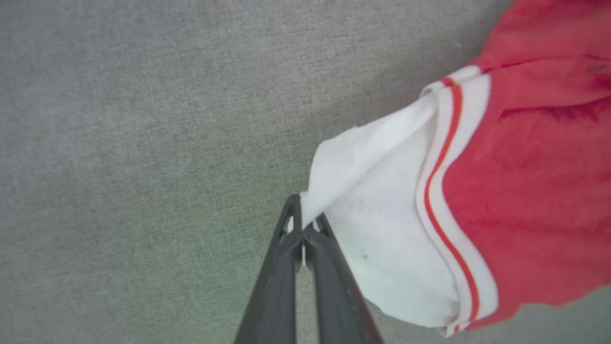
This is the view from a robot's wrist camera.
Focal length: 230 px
Question: What's the camera depth reading for the spot at pixel (155, 84)?
(a) 52 millimeters (b) 33 millimeters (c) 82 millimeters (d) 128 millimeters
Answer: d

Question: What's the camera depth reading for the spot at pixel (204, 287)?
(a) 269 millimeters (b) 130 millimeters (c) 558 millimeters (d) 62 millimeters
Answer: b

Question: What's the camera depth reading for the spot at pixel (183, 128)?
(a) 129 millimeters (b) 78 millimeters
Answer: a

Question: What's the camera depth reading for the spot at pixel (187, 135)?
(a) 202 millimeters (b) 129 millimeters
Answer: b

Question: What's the camera depth reading for the spot at pixel (217, 148)?
(a) 67 millimeters (b) 130 millimeters
Answer: b

